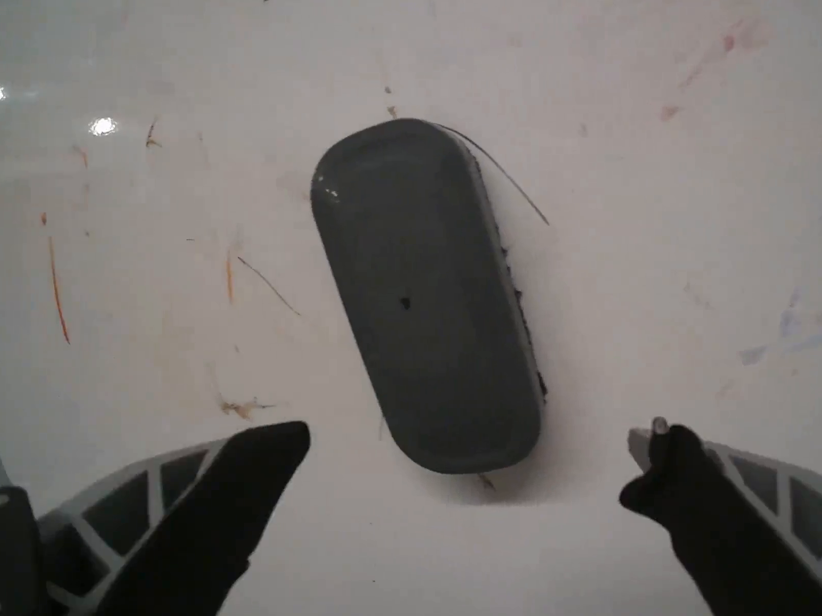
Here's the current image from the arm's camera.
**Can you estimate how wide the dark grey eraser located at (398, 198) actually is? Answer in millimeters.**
about 59 mm

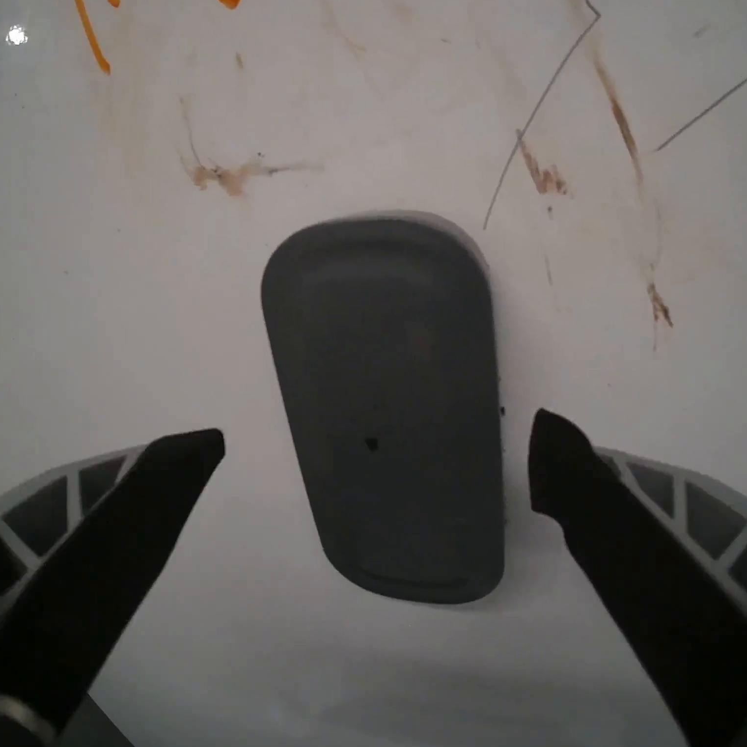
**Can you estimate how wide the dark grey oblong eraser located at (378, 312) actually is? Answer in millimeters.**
about 58 mm

